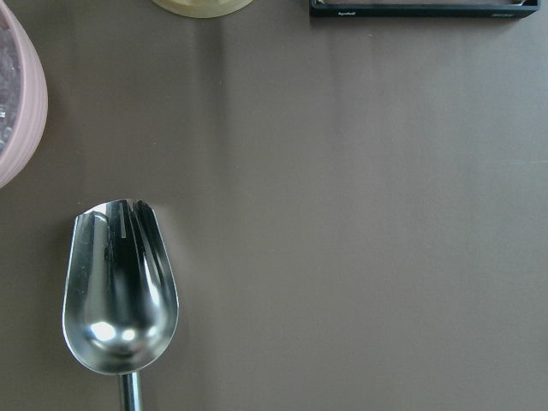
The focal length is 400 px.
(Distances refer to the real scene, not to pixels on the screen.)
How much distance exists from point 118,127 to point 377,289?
0.972ft

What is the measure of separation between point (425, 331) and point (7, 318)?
1.327 feet

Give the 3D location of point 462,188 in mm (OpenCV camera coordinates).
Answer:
(187, -15, 394)

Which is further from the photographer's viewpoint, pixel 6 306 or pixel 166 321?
pixel 6 306

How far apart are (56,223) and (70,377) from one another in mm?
147

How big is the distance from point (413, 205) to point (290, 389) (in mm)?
217

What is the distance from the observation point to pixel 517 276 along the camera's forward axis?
0.40 meters

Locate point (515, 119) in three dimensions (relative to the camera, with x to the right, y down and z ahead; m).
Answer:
(0.241, -0.085, 0.396)

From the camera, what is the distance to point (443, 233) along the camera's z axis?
0.39 m

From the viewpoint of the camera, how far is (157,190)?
1.247 ft

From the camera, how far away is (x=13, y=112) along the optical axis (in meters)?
0.31

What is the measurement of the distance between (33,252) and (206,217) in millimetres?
166

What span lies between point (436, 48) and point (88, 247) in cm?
38.2

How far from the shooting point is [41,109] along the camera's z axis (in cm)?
32.2

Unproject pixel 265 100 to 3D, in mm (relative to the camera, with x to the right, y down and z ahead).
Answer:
(-10, -101, 384)

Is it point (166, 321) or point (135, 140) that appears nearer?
point (166, 321)

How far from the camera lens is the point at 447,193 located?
0.39 m

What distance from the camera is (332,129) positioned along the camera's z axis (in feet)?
1.27

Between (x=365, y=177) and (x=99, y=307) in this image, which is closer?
(x=99, y=307)

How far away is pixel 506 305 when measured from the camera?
398 mm

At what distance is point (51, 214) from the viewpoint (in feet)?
1.23
